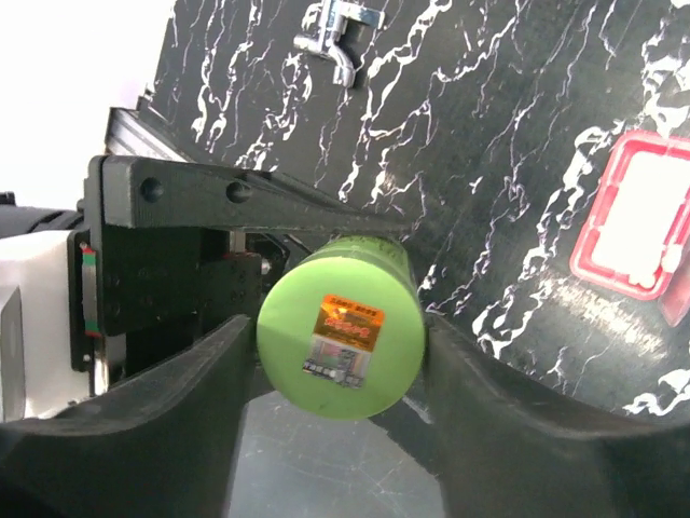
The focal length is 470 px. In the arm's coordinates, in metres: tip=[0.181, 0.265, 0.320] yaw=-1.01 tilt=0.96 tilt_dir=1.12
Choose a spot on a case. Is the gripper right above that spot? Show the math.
Case: at (651, 221)
Spot straight below the gripper: (336, 323)
Gap right in the image ≈ 0.067 m
Gap up in the image ≈ 0.026 m
Image right, in the arm's axes = (cos(yaw), sin(yaw)) = (cos(-1.01), sin(-1.01)) = (0.532, -0.847)
Image up, in the arm's axes = (-sin(yaw), cos(yaw)) = (0.847, 0.532)
Move = gap right · image right + gap up · image up = 0.067 · (0.532, -0.847) + 0.026 · (0.847, 0.532) = (0.058, -0.043) m
Target = tip + move = (0.181, 0.265) + (0.058, -0.043) = (0.239, 0.222) m
Length of the move = √(0.058² + (-0.043)²) = 0.072 m
Lined up (within 0.02 m)? 0.072 ≥ 0.02, so no
